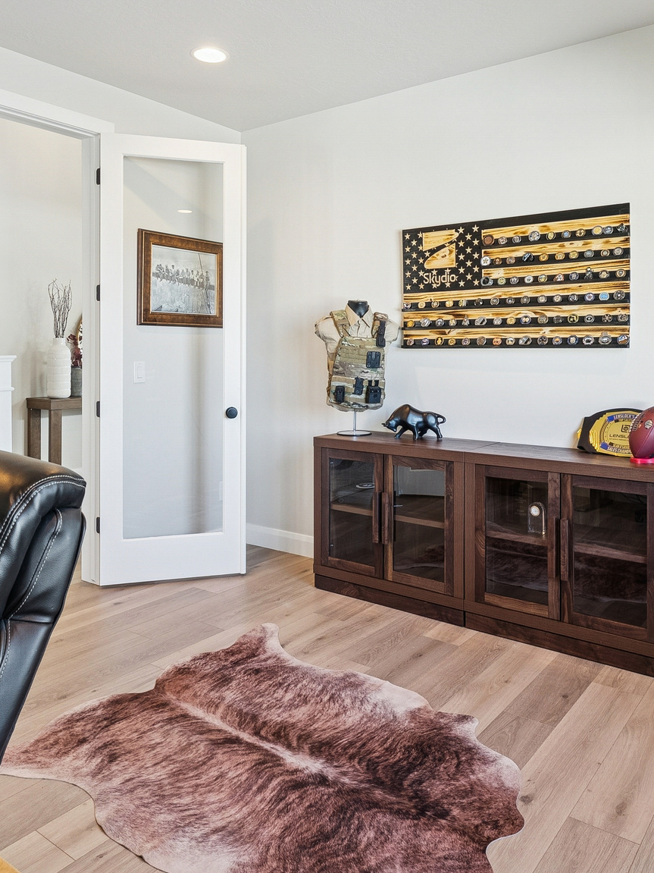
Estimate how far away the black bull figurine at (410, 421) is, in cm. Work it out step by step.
Opposite edges: (383, 425), (440, 429)
Physical size ≈ 30.7 cm
Size in the image = √((440 − 383)² + (429 − 425)²) = 57 px
Focal length ≈ 650 px
Distance from the camera = focal length × physical size / size in the image = 650 × 30.7 / 57 = 350.1 cm
